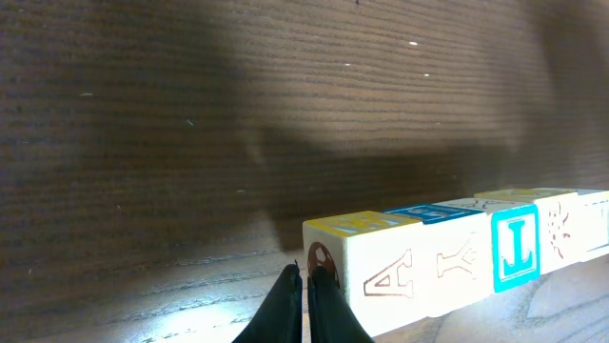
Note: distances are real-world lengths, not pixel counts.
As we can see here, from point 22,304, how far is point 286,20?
132 mm

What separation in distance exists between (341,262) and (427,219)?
0.111 feet

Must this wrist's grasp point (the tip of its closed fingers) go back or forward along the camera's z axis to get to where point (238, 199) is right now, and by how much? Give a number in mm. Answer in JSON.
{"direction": "forward", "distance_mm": 24}

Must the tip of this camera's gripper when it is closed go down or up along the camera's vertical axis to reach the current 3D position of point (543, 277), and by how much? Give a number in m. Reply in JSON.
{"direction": "down", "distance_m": 0.043}

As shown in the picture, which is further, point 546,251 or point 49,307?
point 546,251

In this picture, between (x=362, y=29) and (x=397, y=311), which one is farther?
(x=362, y=29)

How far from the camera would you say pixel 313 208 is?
0.14 metres

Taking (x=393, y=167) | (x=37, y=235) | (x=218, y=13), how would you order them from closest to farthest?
(x=37, y=235)
(x=218, y=13)
(x=393, y=167)

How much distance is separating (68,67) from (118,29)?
0.064 ft

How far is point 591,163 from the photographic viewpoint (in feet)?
0.83

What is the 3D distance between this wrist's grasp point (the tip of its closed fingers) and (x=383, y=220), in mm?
33

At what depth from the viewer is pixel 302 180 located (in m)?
0.13

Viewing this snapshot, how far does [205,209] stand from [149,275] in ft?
0.09

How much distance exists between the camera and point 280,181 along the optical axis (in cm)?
12.7

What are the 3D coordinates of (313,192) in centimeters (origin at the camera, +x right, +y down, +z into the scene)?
(0.3, 0.9, 13.5)

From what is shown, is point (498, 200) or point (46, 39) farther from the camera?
point (498, 200)

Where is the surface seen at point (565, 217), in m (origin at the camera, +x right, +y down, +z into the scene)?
(0.108, 0.019, 0.127)

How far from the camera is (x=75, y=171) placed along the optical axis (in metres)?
0.10

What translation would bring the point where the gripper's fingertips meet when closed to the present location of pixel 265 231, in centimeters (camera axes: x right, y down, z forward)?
(-1.6, -1.0, 3.0)

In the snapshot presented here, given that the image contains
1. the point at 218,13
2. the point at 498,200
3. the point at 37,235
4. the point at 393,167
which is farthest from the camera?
the point at 393,167

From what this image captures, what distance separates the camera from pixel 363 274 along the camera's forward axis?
8.8 cm

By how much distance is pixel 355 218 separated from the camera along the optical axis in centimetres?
11.0

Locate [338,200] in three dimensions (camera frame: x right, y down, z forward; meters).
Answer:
(0.014, 0.013, 0.141)

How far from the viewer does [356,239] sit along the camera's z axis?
0.284 ft

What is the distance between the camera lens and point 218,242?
0.12m

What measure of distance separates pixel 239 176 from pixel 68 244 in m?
0.06

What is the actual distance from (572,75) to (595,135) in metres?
0.06
